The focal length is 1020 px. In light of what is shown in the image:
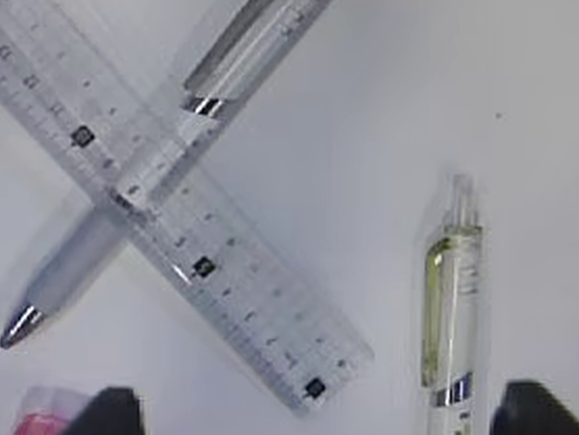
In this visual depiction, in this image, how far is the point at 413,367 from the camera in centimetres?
30.5

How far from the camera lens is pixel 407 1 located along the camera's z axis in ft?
0.965

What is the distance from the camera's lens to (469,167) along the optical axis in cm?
29.9

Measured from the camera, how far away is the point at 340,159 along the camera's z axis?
11.75 inches

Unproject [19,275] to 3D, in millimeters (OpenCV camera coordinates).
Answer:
(-78, 17, 302)

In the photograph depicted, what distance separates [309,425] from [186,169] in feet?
0.279

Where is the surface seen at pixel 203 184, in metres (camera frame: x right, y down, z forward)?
(-0.025, -0.010, 0.295)

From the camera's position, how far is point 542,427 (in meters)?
0.103

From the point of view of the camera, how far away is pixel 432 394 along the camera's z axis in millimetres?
301

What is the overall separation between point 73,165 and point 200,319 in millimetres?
58

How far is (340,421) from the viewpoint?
307 mm

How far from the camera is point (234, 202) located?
29.7cm

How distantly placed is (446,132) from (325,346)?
7.3 centimetres

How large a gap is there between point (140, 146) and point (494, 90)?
10.4 centimetres

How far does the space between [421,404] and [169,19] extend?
0.136 meters

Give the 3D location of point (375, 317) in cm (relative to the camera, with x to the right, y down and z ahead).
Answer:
(2.6, 3.0, 30.4)

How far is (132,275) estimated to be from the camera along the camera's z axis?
30.2 centimetres

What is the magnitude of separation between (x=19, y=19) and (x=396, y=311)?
0.443 feet
